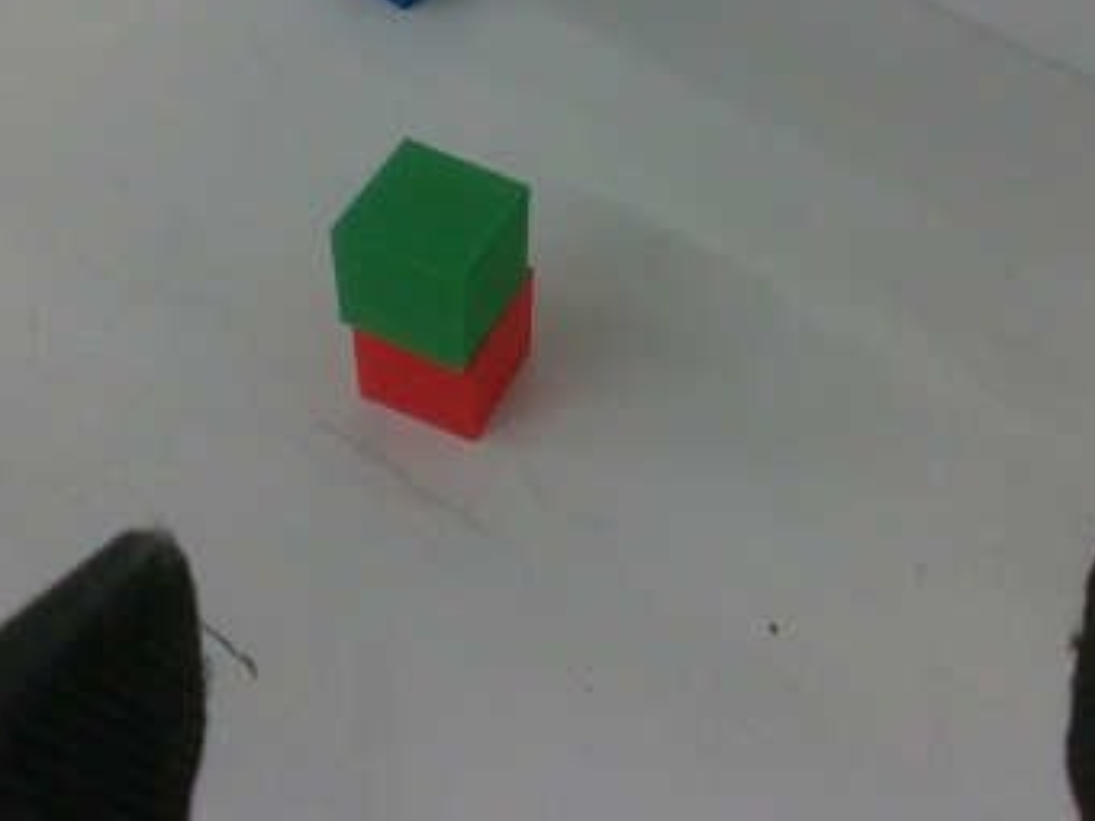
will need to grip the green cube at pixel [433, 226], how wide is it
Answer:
7.0 centimeters
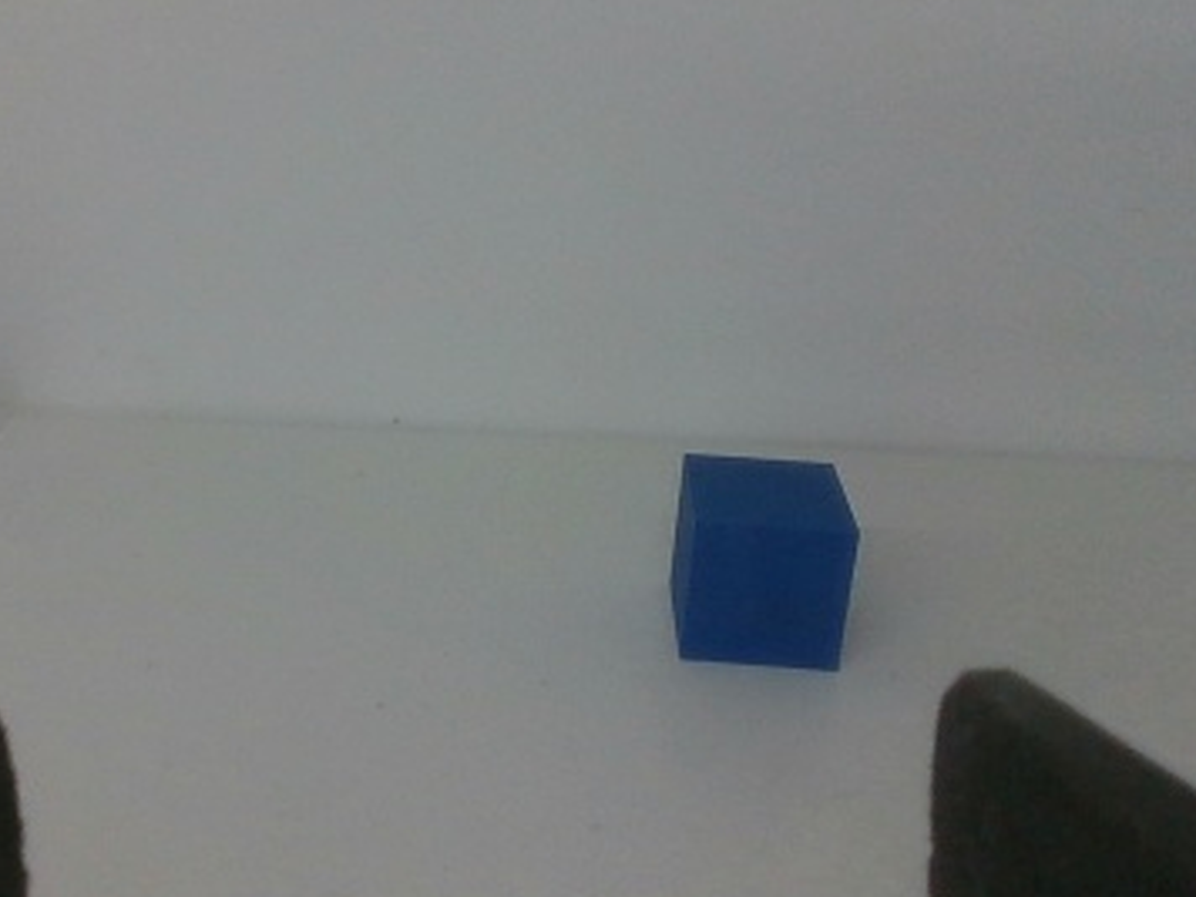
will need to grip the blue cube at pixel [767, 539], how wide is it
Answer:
5.4 centimeters
